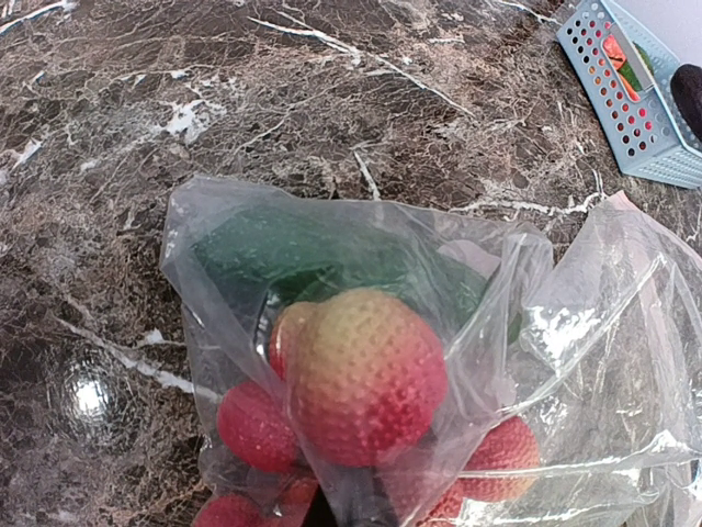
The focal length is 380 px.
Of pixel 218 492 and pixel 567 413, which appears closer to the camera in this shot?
pixel 218 492

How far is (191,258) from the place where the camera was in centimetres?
16.1

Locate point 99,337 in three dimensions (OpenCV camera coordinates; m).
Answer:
(-0.106, 0.032, 0.139)

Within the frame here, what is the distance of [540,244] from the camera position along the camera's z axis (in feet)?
0.76

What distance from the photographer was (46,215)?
0.14 m

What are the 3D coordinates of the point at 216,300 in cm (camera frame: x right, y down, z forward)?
(-5.5, 1.5, 15.8)

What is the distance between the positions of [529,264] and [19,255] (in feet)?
0.96

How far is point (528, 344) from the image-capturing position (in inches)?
8.37

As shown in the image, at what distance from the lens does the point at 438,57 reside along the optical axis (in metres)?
0.25

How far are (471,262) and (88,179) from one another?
0.21m

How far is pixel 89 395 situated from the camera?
131mm

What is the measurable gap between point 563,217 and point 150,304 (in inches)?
10.83

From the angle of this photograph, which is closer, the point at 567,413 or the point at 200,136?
the point at 200,136

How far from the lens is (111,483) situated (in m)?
0.12

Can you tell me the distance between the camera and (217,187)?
0.569 feet

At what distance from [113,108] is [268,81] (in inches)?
3.53

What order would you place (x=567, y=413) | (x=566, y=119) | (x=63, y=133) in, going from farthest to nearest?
(x=566, y=119)
(x=567, y=413)
(x=63, y=133)

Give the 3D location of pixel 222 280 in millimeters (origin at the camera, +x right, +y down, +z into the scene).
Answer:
(-52, 7, 160)

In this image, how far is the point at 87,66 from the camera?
0.17 meters

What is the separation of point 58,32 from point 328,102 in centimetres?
19.1

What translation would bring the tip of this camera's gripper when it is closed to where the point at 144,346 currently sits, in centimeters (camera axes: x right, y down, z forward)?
(-8.8, -1.9, 5.3)

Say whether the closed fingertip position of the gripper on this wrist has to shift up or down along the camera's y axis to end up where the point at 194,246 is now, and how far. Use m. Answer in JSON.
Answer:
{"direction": "up", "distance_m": 0.062}

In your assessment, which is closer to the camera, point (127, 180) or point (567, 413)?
point (127, 180)

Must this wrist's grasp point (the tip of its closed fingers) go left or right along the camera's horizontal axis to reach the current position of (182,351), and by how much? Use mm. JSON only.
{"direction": "left", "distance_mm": 71}

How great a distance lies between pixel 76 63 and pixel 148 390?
0.19 metres

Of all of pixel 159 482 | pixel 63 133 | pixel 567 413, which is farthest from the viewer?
pixel 567 413

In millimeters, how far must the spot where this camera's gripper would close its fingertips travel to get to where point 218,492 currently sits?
85
